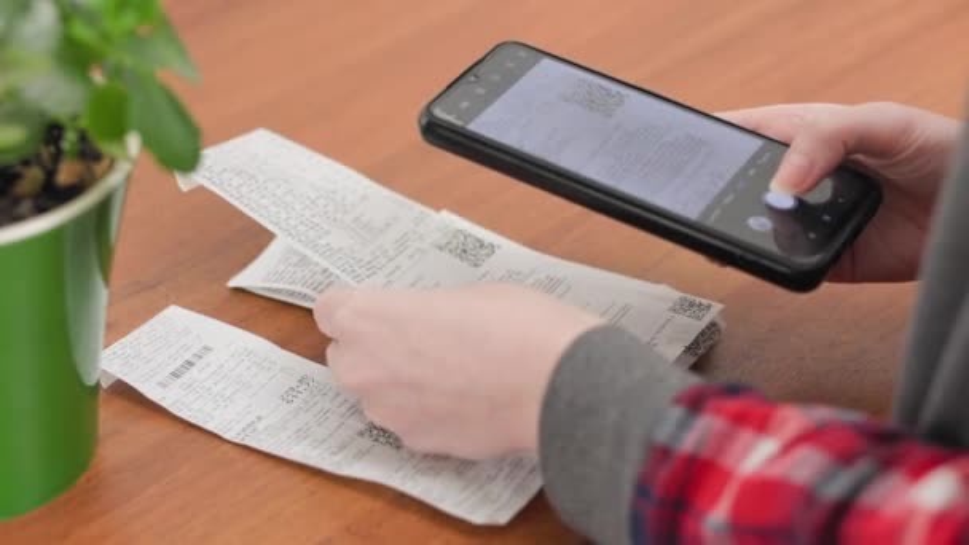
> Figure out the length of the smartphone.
152 mm
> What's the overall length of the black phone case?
148 mm
